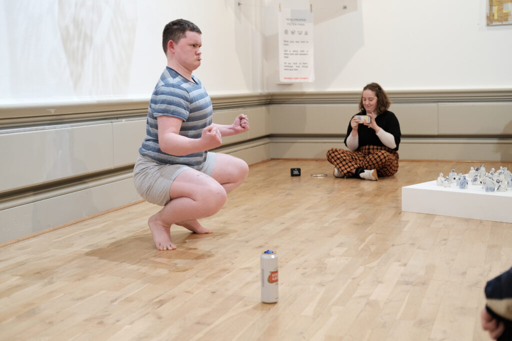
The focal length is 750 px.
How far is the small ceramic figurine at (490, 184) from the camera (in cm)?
451.2
